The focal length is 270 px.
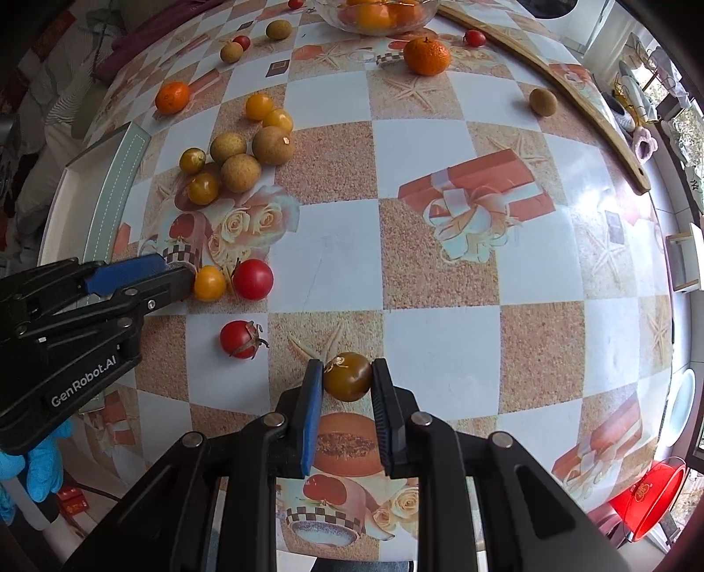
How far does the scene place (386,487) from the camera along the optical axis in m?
0.13

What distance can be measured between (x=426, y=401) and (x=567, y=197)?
0.17 metres

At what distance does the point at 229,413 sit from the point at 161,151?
0.24 metres

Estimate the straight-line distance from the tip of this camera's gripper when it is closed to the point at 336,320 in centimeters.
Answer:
3.2

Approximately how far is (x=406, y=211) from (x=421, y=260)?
0.098 feet

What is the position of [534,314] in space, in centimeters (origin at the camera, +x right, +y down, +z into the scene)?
(10.9, 0.8, 12.9)

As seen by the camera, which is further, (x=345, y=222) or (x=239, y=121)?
(x=239, y=121)

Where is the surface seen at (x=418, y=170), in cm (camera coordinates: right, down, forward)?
(4.4, -7.9, 14.7)

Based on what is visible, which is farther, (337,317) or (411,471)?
(337,317)

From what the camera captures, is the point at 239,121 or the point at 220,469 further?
the point at 239,121

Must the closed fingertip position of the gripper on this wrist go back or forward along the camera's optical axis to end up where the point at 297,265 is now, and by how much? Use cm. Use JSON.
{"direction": "forward", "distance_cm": 2.5}

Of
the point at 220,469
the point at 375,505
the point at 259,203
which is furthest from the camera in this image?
the point at 259,203

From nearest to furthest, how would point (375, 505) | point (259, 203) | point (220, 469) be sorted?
point (220, 469) → point (375, 505) → point (259, 203)

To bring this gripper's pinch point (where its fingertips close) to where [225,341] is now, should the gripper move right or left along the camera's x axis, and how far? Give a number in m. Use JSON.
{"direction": "left", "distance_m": 0.068}

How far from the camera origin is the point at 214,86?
188mm

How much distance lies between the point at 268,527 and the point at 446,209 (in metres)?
0.16

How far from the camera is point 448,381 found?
0.14m

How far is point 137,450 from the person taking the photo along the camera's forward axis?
0.532ft

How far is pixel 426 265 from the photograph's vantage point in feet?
0.47

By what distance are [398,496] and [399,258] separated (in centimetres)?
14.0

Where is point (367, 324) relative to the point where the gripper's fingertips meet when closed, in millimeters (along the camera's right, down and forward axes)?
(10, -23, 16)

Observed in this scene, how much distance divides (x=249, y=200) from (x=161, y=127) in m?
0.18

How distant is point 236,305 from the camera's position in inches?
6.23

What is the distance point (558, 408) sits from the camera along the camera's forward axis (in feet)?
0.39

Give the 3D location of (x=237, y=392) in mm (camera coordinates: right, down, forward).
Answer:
(-68, 58, 153)

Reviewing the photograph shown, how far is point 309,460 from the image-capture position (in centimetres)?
6.6

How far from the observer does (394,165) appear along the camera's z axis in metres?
0.15
